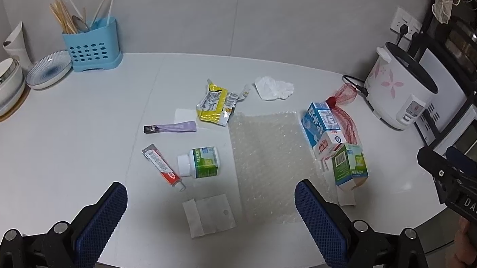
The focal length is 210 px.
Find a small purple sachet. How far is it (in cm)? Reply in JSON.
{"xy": [171, 127], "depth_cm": 41.1}
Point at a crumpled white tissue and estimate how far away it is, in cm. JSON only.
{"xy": [273, 87], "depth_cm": 49.7}
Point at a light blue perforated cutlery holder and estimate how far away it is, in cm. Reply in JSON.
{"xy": [93, 48], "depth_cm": 47.3}
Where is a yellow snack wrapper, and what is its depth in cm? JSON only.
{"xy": [215, 105], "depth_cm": 43.6}
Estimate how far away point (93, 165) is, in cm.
34.9
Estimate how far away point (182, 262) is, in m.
0.264
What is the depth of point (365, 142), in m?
0.431
